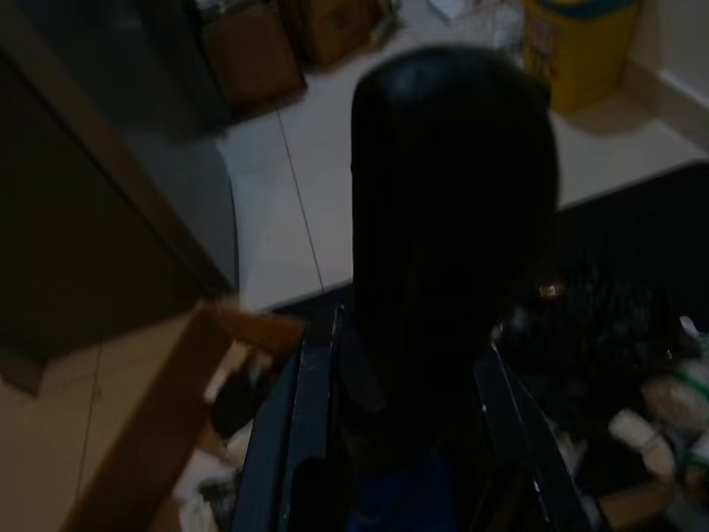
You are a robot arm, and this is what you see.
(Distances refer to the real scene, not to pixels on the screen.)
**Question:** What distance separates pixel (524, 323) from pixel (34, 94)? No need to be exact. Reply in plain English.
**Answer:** A straight line from pixel (524, 323) to pixel (34, 94) would be 71 centimeters long.

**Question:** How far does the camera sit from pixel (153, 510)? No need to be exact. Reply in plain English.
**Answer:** In this image, the depth of pixel (153, 510) is roughly 58 centimeters.

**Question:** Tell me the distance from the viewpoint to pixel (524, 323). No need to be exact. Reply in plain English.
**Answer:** Pixel (524, 323) lies at roughly 60 centimeters from the camera.

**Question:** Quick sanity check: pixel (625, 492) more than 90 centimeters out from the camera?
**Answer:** Nope

